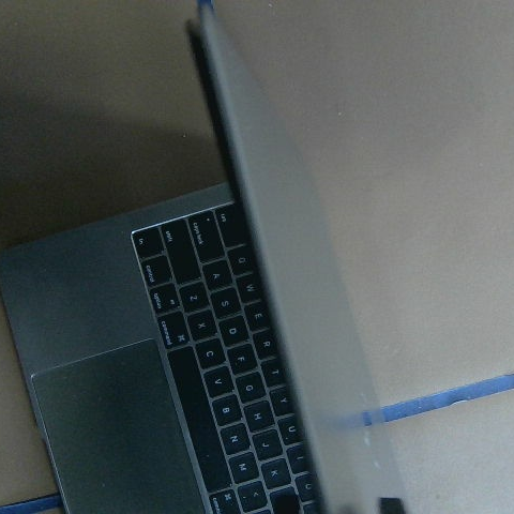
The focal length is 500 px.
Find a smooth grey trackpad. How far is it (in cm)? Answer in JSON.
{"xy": [118, 449], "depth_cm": 32.6}
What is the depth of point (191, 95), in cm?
33.9
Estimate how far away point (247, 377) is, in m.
0.325
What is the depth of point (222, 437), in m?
0.323
